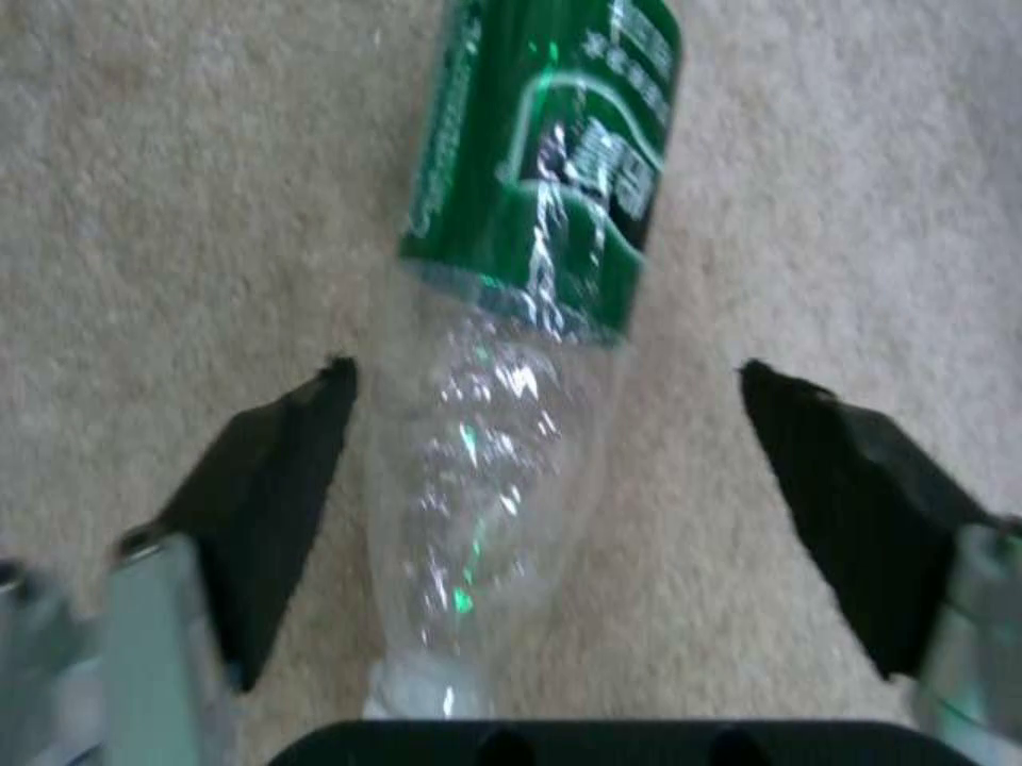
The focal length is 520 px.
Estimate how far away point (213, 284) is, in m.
0.139
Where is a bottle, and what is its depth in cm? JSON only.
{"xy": [506, 301], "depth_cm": 10.5}
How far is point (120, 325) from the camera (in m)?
0.132
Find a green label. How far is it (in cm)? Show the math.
Position in the image: (541, 168)
Endpoints: (430, 127), (660, 171)
Size in pixels = sqrt((660 - 430)**2 + (171 - 127)**2) = 234 px
Physical size ~ 5.0 cm
Depth = focal length * physical size / size in pixels = 520 * 5.0 / 234 = 11.1 cm
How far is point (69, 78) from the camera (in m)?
0.127
